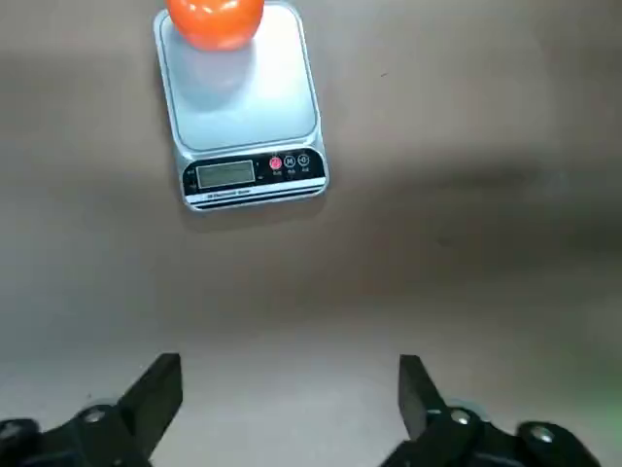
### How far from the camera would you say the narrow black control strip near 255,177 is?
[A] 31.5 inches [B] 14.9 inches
[B] 14.9 inches

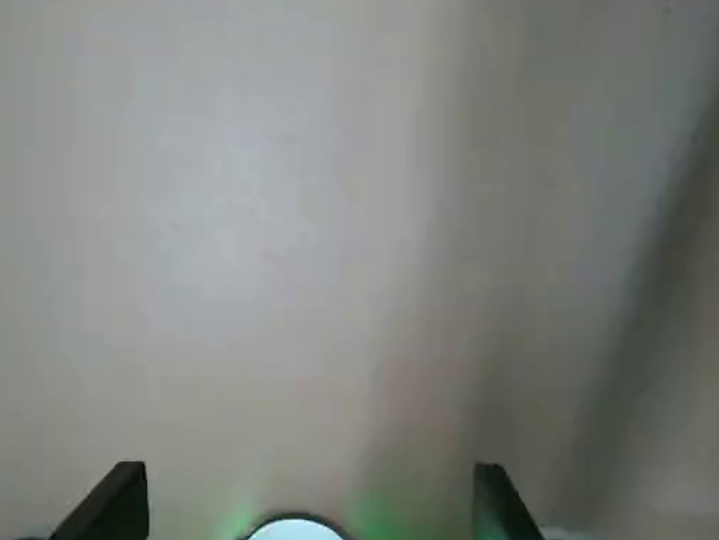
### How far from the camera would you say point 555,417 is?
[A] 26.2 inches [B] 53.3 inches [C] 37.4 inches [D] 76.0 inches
[A] 26.2 inches

